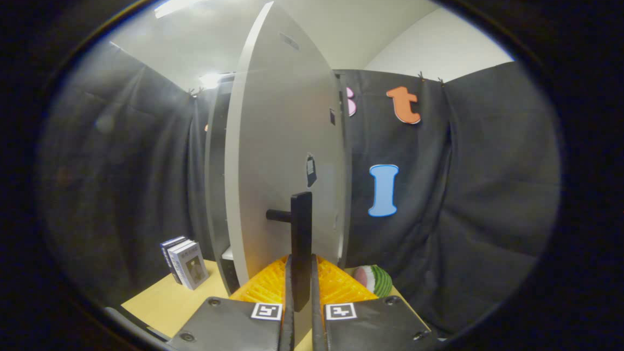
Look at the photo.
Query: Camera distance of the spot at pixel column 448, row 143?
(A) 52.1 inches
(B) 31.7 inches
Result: (B)
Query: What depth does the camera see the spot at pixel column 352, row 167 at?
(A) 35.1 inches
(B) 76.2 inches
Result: (A)
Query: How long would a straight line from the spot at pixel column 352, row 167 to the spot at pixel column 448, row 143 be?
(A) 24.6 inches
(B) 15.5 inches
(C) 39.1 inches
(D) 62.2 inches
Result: (A)
